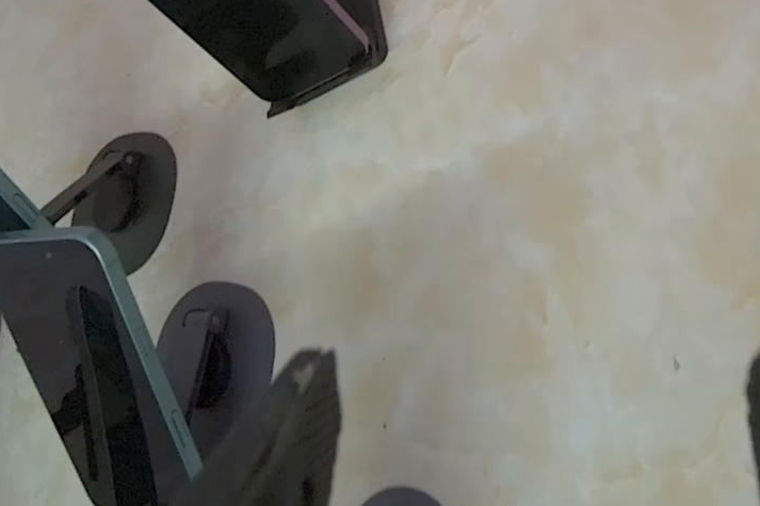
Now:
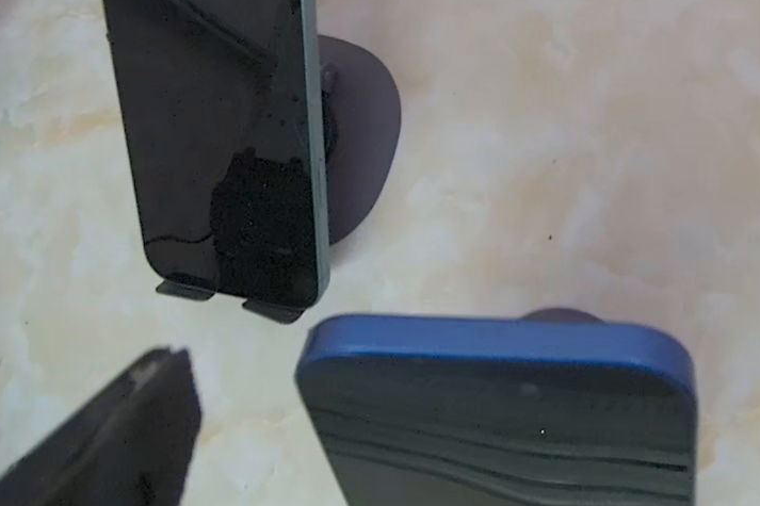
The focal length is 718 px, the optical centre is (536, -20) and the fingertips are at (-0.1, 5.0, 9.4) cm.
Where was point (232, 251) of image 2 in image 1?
[123, 492]
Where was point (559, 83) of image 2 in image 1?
[383, 287]
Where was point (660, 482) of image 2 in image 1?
out of view
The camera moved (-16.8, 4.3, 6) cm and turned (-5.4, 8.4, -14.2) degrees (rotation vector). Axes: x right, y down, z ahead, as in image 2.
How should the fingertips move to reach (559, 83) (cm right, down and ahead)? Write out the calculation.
Match in image 1: (383, 287)
Lens distortion: small
With the camera's turn undone = (383, 287) rotated by (5.4, -8.4, 14.2) degrees = (212, 163)
Shift in x = 212 − 559 = -347 px
Pixels from centre = 212 − 536 = -324 px
Depth = (focal length × move right − pixels from centre × move ahead) / shift = (718 × (-16.8) − (-324) × 6) / (-347) = (-12062.4 − (-1944)) / (-347) = -10118.4 / (-347) = 29.2 cm
Right of the camera ≈ 0.9 cm
Down from the camera ≈ 4.0 cm
From the fingertips = (right, down, depth) − fingertips = (0.9, 4.0, 29.2) − (-0.1, 5.0, 9.4) = (1.0, -1.0, 19.8) cm
Between the fingers? no
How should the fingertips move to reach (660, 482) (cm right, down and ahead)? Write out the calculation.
Match in image 1: out of view, so can't triangulate
Estimated depth ≈ 13.0 cm
Right of the camera ≈ 2.2 cm
Down from the camera ≈ 8.5 cm
From the fingertips = (right, down, depth) − fingertips = (2.2, 8.5, 13.0) − (-0.1, 5.0, 9.4) = (2.3, 3.5, 3.6) cm
Between the fingers? no
